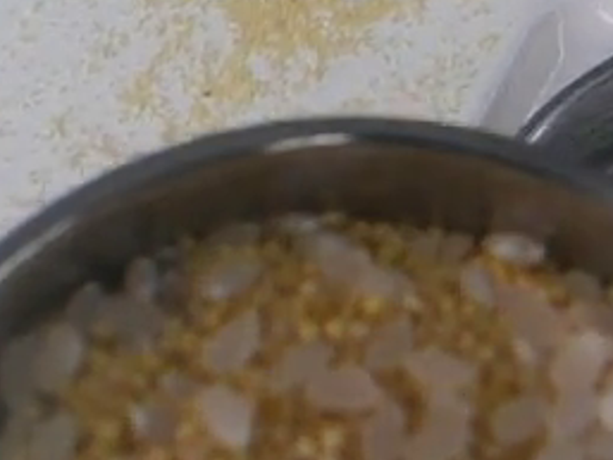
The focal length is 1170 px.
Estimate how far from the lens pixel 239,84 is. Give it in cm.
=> around 39.6 cm
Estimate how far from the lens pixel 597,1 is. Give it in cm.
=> around 37.8 cm
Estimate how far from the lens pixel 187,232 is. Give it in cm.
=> around 9.5 cm
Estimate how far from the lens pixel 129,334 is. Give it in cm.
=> around 9.1 cm
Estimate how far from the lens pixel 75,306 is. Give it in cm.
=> around 9.2 cm
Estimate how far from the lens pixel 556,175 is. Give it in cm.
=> around 8.9 cm
